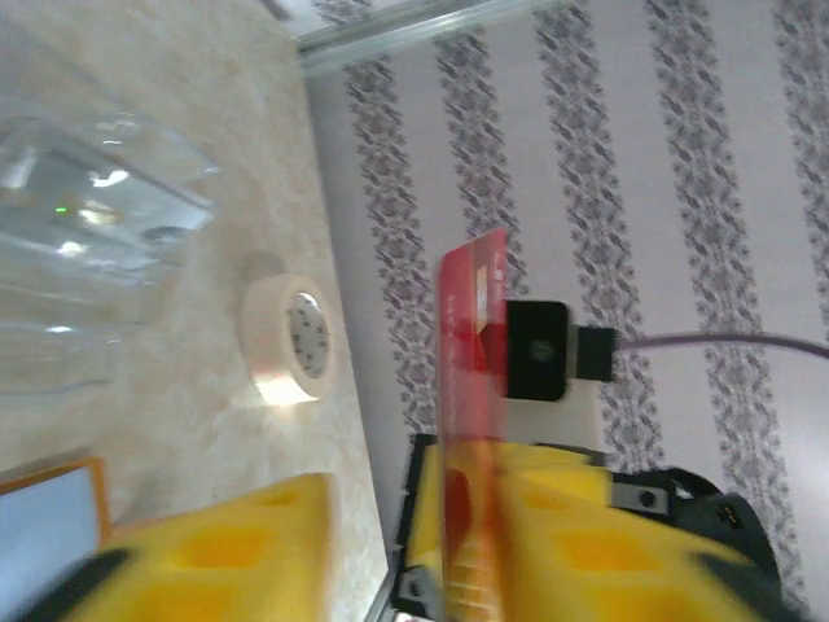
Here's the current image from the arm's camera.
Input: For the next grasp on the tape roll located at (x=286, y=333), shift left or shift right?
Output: left
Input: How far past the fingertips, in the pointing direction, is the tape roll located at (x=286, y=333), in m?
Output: 0.302
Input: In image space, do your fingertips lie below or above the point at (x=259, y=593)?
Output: above
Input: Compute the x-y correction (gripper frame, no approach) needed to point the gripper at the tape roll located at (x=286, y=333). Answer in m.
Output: left by 0.101, down by 0.127
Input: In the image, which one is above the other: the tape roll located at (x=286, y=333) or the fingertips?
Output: the tape roll located at (x=286, y=333)
